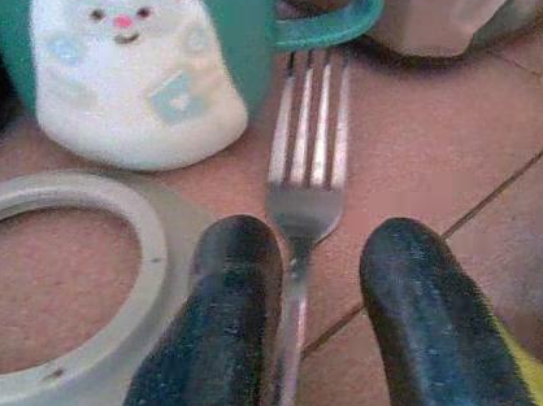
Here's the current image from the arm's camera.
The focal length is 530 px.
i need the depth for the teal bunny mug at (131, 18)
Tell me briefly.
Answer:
About 0.115 meters.
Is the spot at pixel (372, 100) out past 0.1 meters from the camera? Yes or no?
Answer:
yes
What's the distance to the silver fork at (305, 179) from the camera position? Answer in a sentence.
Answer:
That's 0.165 meters.
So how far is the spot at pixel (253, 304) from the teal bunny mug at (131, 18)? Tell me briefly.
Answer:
Looks like 0.074 meters.
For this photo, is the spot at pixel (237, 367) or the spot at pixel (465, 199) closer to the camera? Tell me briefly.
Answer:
Should be the spot at pixel (237, 367).
